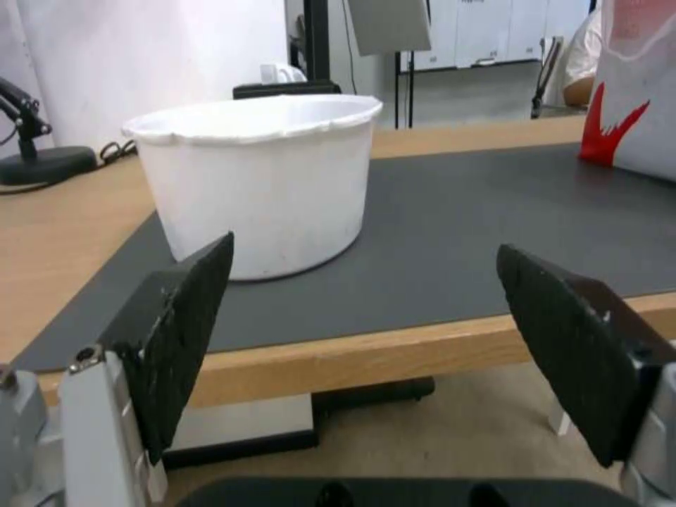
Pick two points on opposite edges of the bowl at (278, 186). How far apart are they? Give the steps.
Actual size ≈ 18.5 cm
Edge pixels: (154, 199), (367, 178)
Apparent size = √((367 − 154)² + (199 − 178)²) = 214 px
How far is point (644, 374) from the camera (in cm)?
7.0
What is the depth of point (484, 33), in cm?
291.9
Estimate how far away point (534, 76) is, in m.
3.168
